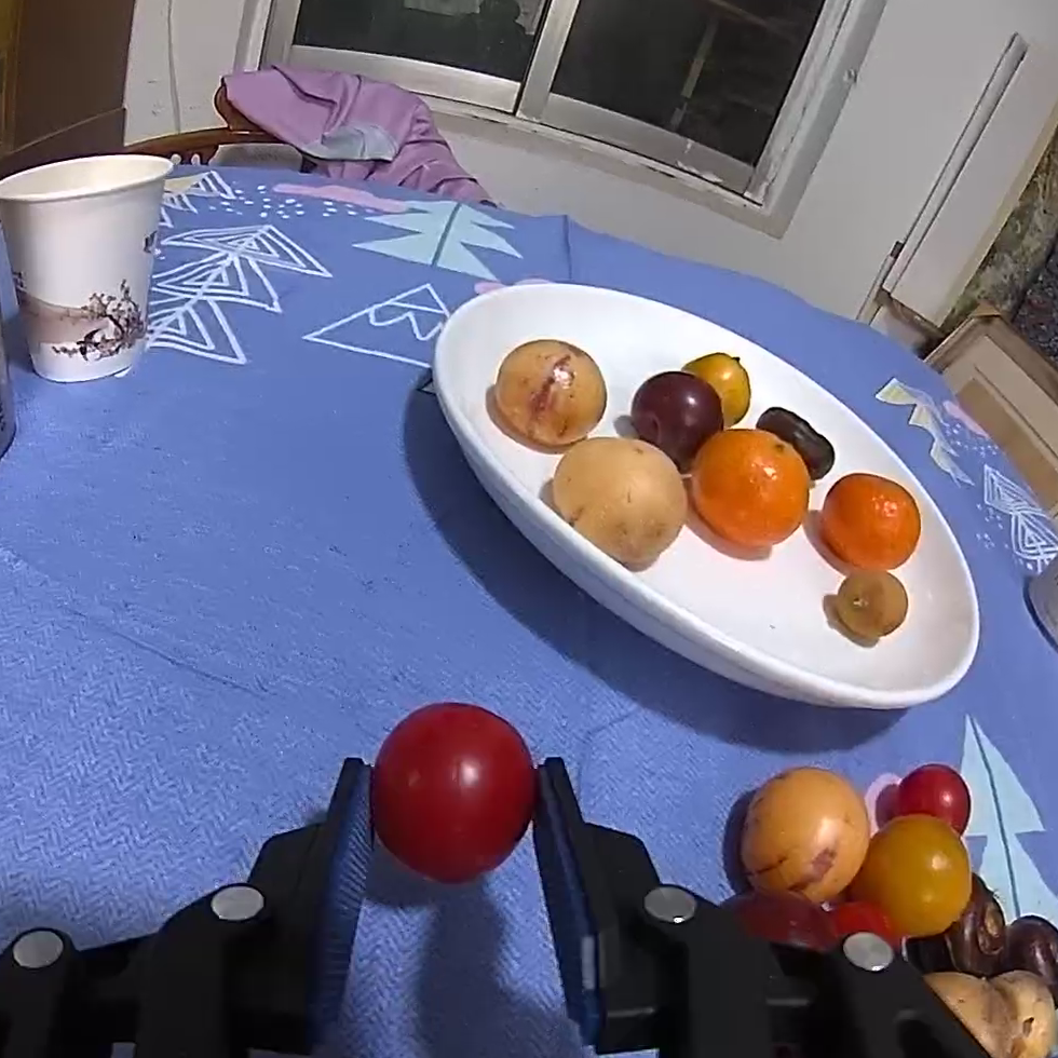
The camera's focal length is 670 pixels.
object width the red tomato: 3 cm
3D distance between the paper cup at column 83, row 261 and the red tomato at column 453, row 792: 22 cm
